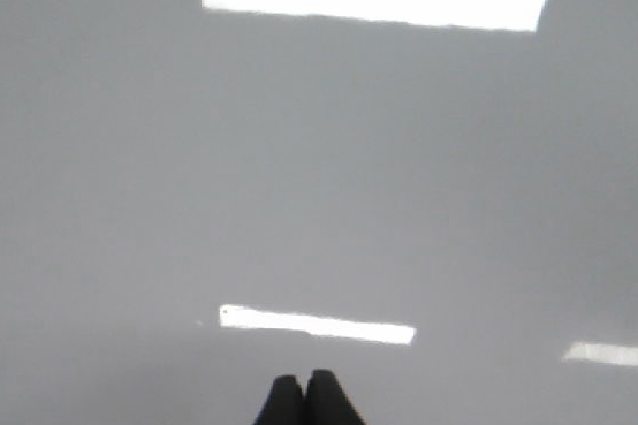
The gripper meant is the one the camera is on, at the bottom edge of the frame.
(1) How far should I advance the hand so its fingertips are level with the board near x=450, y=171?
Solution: 10.5 centimetres.
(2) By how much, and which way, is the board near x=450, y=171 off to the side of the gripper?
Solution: Right: 5.4 centimetres.
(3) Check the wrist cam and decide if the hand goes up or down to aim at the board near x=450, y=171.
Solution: Up.
